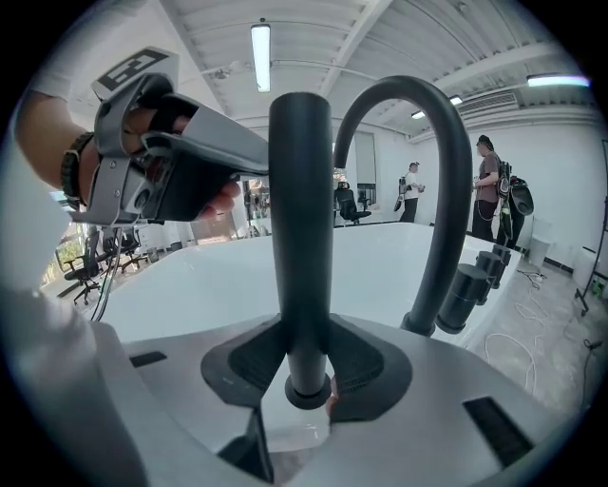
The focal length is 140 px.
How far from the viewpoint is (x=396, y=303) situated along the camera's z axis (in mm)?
749

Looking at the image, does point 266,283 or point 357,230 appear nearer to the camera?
point 266,283

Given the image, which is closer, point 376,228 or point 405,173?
point 376,228

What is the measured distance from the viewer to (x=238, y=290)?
0.56m

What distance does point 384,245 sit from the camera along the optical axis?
826 mm

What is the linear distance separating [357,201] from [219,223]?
3235 mm

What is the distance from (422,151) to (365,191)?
85.58 inches

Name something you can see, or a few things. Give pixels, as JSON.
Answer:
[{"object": "black arched spout", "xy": [455, 181]}]

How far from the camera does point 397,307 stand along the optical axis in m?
0.72

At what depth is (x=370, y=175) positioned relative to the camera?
135.54 inches

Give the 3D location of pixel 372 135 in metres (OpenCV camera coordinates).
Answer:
(1.753, -2.925, 3.067)

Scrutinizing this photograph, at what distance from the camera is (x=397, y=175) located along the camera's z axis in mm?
3381

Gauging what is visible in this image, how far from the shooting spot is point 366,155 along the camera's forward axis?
3246 millimetres

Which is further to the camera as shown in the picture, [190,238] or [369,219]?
[369,219]

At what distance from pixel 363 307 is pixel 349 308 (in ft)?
0.29

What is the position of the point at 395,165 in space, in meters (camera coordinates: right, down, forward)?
(2.455, -2.198, 3.300)

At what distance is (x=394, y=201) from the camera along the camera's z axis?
11.720ft

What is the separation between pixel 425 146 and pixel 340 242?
4626 mm
